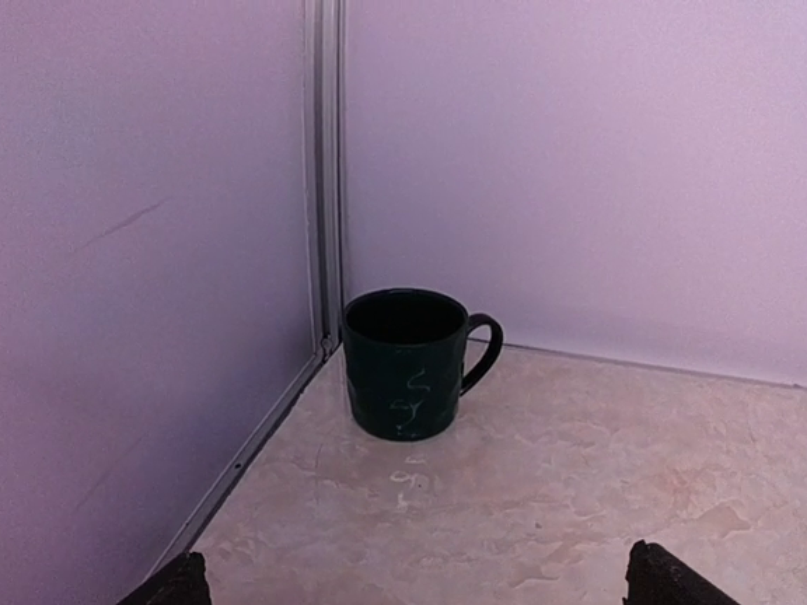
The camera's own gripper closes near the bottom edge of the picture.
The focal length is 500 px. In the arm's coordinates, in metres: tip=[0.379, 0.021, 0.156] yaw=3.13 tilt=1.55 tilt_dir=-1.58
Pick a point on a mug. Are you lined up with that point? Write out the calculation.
Mug: pixel (421, 395)
Spot straight below the gripper: below the image
Error right in the image: about 0.008 m
Error up in the image: about 0.216 m
Image right, in the arm's axes = (cos(yaw), sin(yaw)) = (cos(3.13), sin(3.13)) = (-1.000, 0.012)
Image up, in the arm's axes = (-sin(yaw), cos(yaw)) = (-0.012, -1.000)
Move = error right * image right + error up * image up = 0.008 * (-1.000, 0.012) + 0.216 * (-0.012, -1.000) = (-0.011, -0.216) m
New position = tip + move = (0.379, 0.021) + (-0.011, -0.216) = (0.368, -0.195) m
Distance to move = sqrt((-0.011)^2 + (-0.216)^2) = 0.216 m
Lined up (within 0.02 m)? 0.216 >= 0.02, so no
